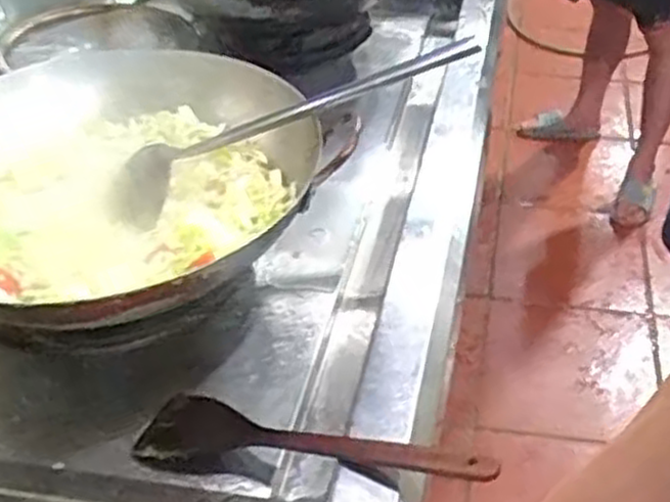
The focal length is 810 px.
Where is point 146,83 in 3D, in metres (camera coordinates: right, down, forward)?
(-0.264, -0.237, 1.160)

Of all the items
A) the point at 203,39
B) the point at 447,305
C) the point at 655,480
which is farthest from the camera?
the point at 203,39

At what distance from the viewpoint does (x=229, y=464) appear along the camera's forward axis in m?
0.812

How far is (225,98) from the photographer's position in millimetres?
1159

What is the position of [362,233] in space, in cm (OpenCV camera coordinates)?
(3.9, -2.4, 111.9)

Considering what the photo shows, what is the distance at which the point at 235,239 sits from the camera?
0.943m

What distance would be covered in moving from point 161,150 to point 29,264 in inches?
8.26

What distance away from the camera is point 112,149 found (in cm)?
116.2

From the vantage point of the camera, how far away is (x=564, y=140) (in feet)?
8.700

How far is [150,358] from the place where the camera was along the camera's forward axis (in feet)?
3.087

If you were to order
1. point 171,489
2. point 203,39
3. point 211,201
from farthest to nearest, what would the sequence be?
point 203,39 > point 211,201 > point 171,489

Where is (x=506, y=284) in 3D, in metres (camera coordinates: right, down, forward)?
(0.466, 0.092, 2.180)

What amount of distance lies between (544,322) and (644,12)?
2.827 ft

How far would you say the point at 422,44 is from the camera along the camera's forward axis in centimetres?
152.9

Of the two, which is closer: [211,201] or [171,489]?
[171,489]

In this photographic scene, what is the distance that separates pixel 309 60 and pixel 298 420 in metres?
0.847

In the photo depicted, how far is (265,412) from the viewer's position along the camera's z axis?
86.5 centimetres

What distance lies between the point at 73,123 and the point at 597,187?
70.86 inches

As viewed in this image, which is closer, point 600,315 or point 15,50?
point 15,50

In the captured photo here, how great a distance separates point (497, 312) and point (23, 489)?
1.501 meters

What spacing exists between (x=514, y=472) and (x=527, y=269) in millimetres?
729

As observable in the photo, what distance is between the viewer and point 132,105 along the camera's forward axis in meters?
1.158

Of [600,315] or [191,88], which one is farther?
[600,315]
